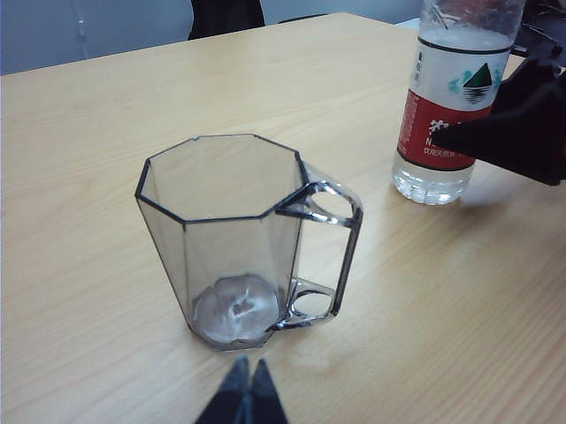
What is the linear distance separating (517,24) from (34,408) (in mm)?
352

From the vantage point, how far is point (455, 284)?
27.4 cm

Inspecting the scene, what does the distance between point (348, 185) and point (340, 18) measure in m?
0.657

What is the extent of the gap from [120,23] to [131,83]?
1399mm

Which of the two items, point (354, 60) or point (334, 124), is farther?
point (354, 60)

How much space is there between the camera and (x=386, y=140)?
440 millimetres

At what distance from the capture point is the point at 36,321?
0.815 feet

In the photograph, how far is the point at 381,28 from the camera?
816mm

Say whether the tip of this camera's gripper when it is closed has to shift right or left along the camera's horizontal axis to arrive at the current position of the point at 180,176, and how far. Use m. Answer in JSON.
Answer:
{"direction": "left", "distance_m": 0.049}

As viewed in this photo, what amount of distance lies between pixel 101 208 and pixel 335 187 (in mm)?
230

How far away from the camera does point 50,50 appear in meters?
1.612

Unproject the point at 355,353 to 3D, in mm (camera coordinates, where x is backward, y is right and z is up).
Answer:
(-232, 37, -81)

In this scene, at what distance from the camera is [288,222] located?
0.600 feet

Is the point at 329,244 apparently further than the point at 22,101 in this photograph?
No

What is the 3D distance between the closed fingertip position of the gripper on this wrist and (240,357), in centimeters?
14.3

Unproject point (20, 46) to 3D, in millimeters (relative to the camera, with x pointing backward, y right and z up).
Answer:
(-1543, -1038, 643)

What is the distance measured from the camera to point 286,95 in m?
0.538

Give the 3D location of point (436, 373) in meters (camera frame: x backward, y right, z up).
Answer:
(-0.223, 0.080, -0.088)

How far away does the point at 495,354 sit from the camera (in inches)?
9.13

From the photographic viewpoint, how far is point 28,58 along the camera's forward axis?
157.8cm

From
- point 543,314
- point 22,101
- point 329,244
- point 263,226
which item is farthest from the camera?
point 22,101

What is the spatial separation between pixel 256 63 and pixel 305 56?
0.087 meters

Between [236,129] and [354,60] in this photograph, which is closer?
[236,129]

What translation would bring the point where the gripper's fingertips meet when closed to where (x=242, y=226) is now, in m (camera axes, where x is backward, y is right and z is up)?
(-0.076, -0.011, 0.032)

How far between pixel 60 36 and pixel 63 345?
5.796ft

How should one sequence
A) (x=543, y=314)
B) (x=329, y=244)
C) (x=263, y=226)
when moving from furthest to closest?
(x=329, y=244) > (x=543, y=314) > (x=263, y=226)

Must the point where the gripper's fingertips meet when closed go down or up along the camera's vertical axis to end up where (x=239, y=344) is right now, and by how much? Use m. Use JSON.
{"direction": "down", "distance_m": 0.036}
